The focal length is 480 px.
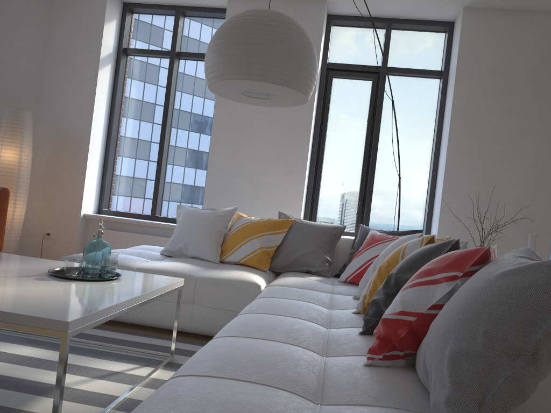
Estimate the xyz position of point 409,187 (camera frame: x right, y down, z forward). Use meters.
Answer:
(1.41, -0.20, 5.01)

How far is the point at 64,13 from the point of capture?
509cm

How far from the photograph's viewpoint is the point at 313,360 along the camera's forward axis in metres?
1.44

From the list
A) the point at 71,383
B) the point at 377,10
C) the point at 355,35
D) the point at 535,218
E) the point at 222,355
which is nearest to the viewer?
the point at 222,355

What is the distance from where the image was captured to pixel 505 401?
969mm

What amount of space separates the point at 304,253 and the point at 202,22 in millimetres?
3230

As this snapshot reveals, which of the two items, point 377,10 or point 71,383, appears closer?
point 71,383

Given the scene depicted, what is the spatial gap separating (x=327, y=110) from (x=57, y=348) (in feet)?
11.7

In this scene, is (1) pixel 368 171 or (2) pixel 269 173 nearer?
(2) pixel 269 173

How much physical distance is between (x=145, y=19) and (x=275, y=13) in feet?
12.0

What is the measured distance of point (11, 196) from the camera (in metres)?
4.54

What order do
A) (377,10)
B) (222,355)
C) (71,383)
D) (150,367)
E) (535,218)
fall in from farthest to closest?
(377,10)
(535,218)
(150,367)
(71,383)
(222,355)

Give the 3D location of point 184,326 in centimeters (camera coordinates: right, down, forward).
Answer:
(-56, 74, 293)

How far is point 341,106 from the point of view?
5.13 meters

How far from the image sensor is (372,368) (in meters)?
1.39

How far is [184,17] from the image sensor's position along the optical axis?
5.40 metres

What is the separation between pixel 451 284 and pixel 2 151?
14.7 feet

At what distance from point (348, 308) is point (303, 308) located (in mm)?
325

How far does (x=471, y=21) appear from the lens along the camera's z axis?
452 centimetres

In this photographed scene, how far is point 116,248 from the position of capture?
16.3 ft

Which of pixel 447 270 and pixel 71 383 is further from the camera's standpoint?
pixel 71 383

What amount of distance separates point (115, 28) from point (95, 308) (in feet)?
14.5

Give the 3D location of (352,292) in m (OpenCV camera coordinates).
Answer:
(0.46, 0.52, 2.88)
